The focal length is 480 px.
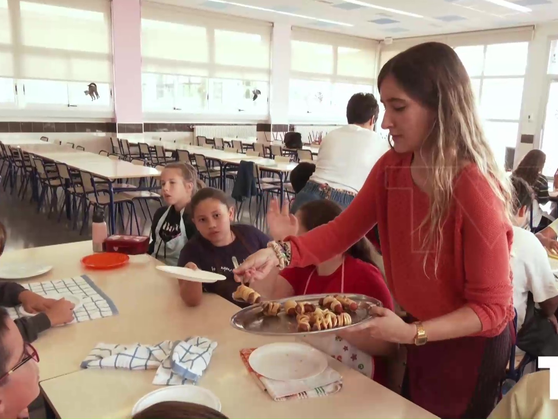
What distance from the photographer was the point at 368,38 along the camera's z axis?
13007 millimetres

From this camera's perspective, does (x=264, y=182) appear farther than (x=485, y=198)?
Yes

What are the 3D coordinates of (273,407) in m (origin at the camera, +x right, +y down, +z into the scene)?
(-0.01, 0.47, 1.12)

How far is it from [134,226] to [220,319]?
4.22 meters

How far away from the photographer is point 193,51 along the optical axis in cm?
1027

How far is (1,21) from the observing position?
26.8 feet

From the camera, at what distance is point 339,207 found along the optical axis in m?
1.79

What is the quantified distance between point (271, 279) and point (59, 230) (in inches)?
166

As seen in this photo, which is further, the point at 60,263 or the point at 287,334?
the point at 60,263

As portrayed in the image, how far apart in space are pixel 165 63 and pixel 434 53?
379 inches

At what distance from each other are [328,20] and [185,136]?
4069mm

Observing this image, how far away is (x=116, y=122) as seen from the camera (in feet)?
31.0

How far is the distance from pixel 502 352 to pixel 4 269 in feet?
6.33

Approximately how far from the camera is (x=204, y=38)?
10.4m

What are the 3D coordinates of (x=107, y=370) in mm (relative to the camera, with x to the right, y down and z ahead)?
(-457, 430, 1286)

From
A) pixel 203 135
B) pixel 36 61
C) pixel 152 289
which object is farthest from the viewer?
pixel 203 135

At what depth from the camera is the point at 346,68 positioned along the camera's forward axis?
12.9m

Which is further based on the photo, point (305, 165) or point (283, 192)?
point (283, 192)

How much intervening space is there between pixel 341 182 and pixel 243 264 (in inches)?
74.4

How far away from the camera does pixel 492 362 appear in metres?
1.21

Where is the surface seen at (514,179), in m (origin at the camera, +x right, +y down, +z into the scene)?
(0.90, -0.11, 1.80)

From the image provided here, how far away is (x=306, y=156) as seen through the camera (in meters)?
7.41

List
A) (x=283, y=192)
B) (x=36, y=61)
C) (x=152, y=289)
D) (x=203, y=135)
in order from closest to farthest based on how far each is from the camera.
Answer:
(x=152, y=289)
(x=283, y=192)
(x=36, y=61)
(x=203, y=135)
